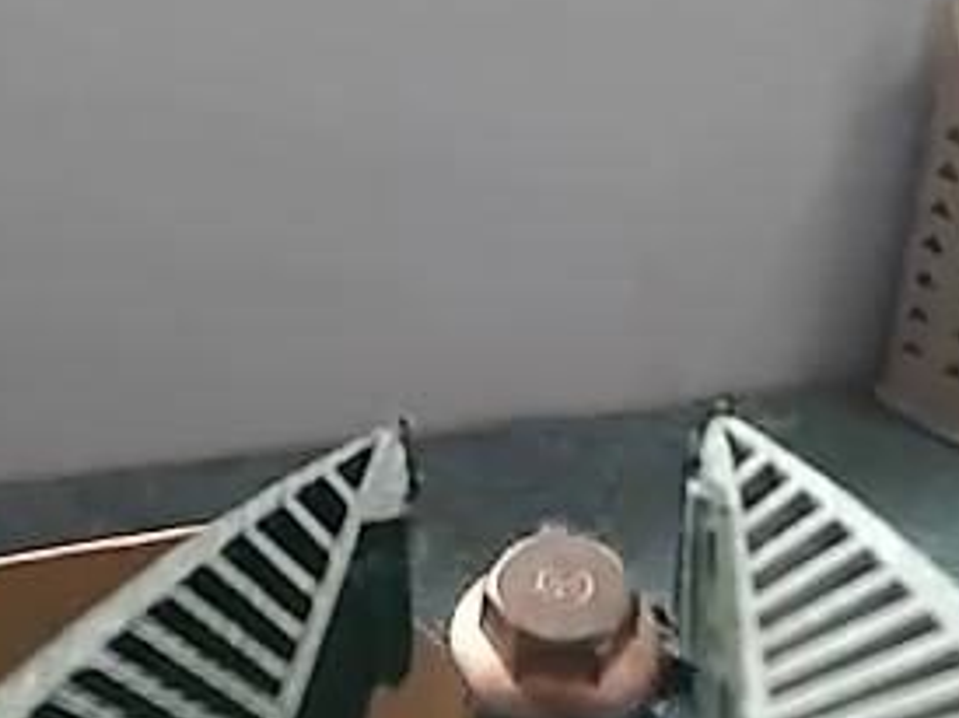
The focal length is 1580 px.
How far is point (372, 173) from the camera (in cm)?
54.6
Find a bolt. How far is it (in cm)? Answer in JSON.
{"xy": [554, 600], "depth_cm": 15.5}
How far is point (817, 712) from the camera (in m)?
0.092
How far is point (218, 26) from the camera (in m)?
0.497
